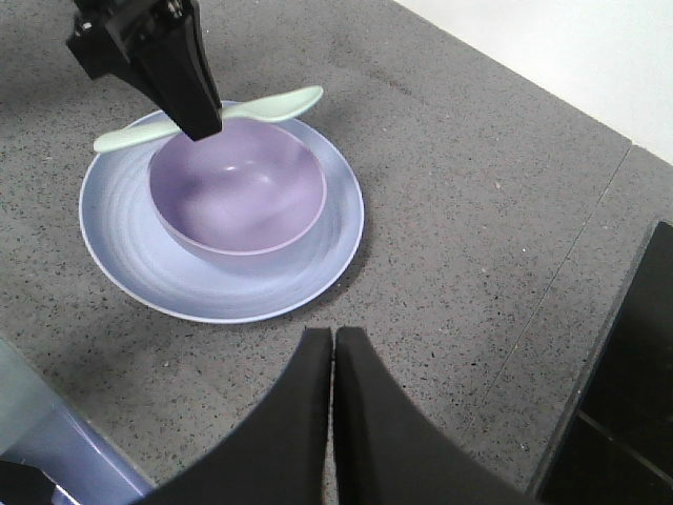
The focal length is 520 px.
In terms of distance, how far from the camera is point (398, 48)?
2.045 feet

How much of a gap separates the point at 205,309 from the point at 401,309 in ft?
0.496

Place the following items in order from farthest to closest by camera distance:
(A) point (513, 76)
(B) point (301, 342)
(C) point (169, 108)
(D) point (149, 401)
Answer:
1. (A) point (513, 76)
2. (D) point (149, 401)
3. (C) point (169, 108)
4. (B) point (301, 342)

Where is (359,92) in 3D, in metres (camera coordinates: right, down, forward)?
(0.022, -0.153, 0.562)

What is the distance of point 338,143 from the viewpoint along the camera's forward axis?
1.676 feet

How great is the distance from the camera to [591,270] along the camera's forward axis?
0.477 m

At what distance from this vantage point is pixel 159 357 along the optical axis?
0.357m

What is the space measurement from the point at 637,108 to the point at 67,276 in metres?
0.585

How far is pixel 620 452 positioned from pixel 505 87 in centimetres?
40.8

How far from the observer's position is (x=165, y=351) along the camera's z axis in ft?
1.181

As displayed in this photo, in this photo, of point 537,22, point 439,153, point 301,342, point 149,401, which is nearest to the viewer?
point 301,342

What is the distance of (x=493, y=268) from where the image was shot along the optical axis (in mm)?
456

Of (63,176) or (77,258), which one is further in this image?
(63,176)

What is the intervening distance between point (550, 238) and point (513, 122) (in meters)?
0.157

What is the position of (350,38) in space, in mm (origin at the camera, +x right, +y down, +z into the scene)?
(15, -230, 616)

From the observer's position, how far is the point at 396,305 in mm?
416

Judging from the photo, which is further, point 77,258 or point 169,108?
point 77,258

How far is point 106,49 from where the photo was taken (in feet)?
0.872

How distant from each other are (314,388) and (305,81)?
0.504m

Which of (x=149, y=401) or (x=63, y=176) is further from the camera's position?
(x=63, y=176)

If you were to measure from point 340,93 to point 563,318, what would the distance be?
31.0cm

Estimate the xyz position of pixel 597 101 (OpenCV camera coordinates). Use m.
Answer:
(0.296, -0.151, 0.601)

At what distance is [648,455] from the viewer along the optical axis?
0.379 metres
